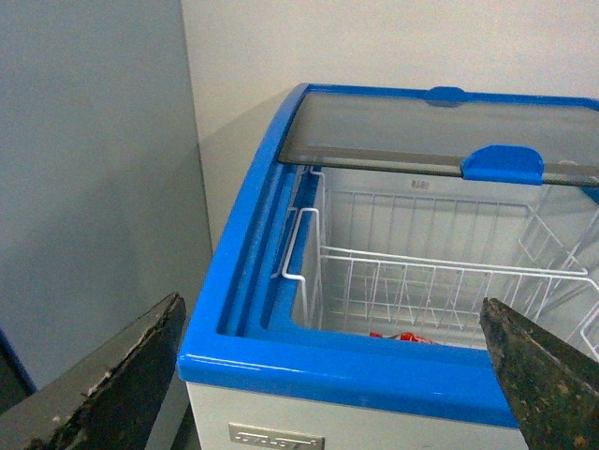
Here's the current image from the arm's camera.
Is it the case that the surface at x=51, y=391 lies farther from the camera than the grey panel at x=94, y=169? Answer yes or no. No.
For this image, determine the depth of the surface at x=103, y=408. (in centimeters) 6.6
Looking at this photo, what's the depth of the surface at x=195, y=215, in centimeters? 83.0
